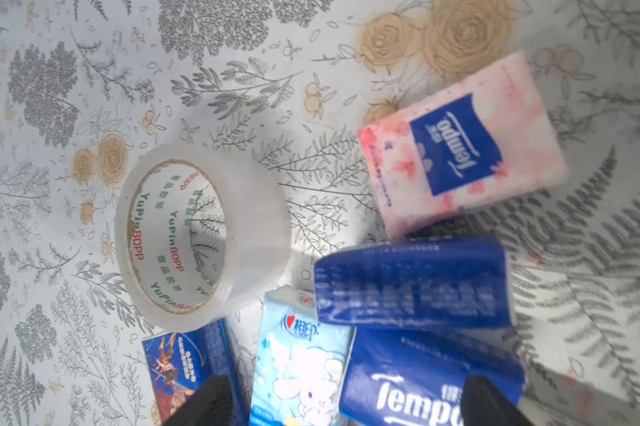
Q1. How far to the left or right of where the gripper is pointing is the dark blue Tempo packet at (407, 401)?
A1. That's 2.6 centimeters to the right.

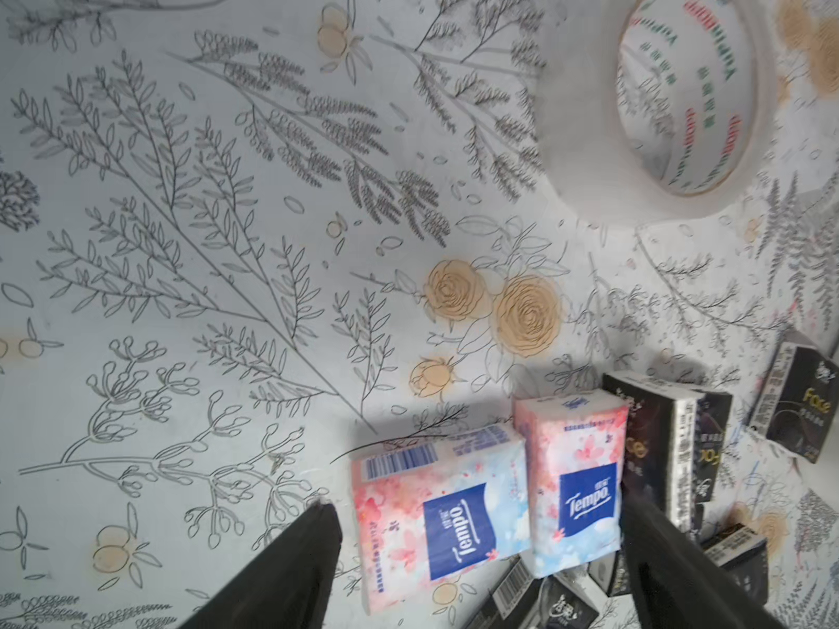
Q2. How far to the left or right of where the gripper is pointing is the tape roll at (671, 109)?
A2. That's 10.9 centimeters to the right.

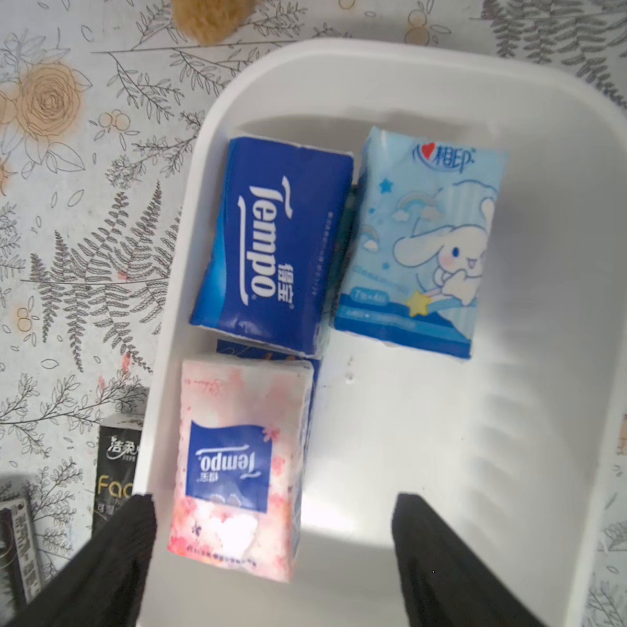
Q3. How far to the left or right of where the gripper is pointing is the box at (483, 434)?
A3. That's 10.7 centimeters to the right.

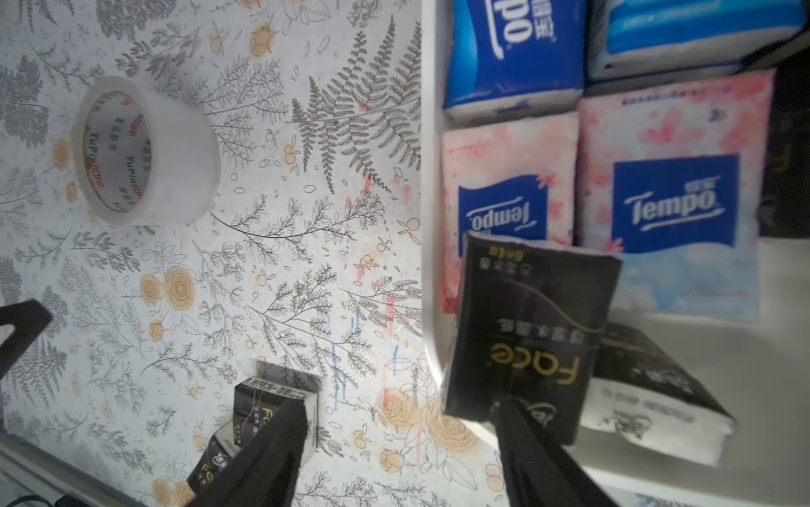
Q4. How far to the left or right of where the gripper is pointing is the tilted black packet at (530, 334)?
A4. That's 4.0 centimeters to the right.

